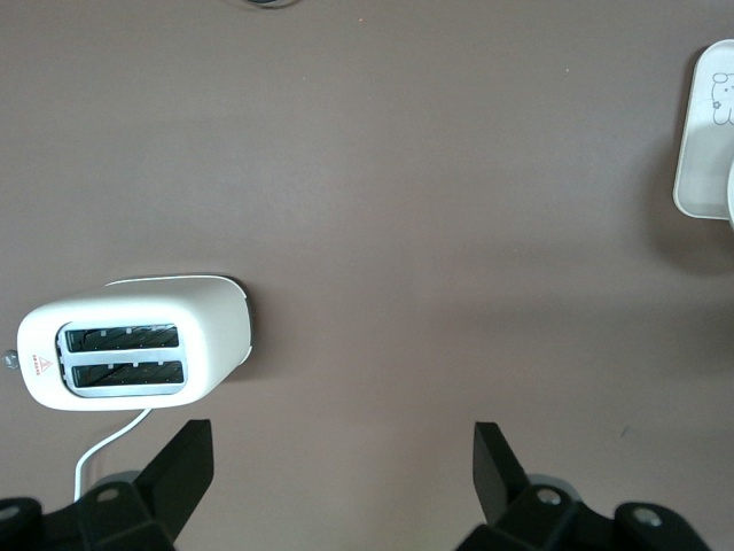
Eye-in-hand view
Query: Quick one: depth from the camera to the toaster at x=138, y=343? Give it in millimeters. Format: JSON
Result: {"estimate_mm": 528}
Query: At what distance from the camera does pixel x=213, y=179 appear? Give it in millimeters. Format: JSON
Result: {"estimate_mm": 612}
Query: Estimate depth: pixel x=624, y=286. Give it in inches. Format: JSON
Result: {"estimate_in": 24.1}
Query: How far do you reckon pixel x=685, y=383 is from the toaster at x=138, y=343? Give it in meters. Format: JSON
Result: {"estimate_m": 0.738}
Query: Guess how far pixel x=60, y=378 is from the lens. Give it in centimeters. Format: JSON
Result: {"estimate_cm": 49.4}
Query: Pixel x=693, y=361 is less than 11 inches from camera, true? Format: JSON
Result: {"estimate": false}
